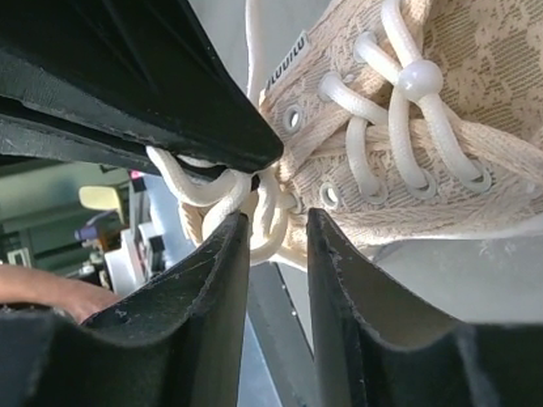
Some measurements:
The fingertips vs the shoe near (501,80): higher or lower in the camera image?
Lower.
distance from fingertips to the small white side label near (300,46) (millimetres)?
55mm.
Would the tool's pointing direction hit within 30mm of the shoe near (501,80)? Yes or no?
No.
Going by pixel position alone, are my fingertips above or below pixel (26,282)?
Above.
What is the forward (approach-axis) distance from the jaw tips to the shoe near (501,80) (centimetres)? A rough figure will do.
1cm.
